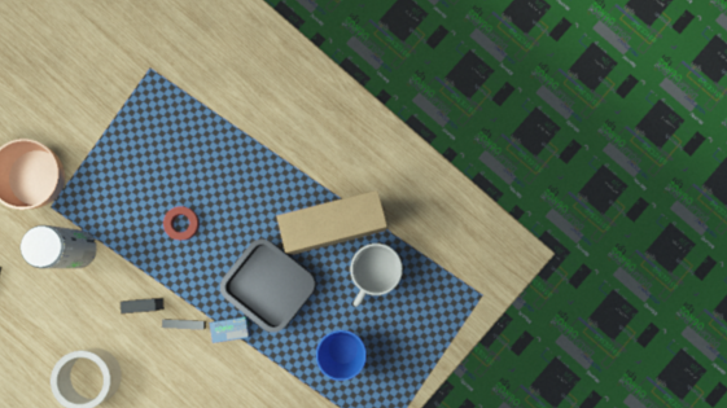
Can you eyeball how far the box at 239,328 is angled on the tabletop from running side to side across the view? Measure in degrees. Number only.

9

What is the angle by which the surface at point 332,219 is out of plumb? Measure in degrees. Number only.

90

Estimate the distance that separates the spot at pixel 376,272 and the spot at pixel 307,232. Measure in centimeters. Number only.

15.5

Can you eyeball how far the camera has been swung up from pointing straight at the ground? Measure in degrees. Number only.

6

